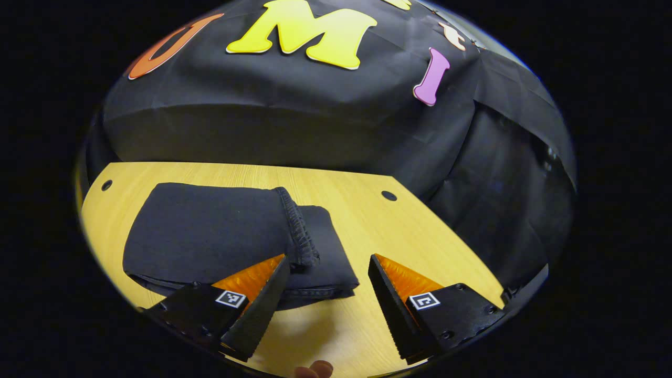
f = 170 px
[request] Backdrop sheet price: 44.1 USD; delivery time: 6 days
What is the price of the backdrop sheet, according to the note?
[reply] 44.1 USD
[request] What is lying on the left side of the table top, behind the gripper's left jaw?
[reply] Folded dark fabric
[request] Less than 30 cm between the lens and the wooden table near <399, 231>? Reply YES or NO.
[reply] NO.
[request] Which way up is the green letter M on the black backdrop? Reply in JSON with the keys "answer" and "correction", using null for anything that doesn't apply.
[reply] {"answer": "upright", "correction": "The letter M is yellow, not green."}
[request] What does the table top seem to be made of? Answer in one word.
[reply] Wood
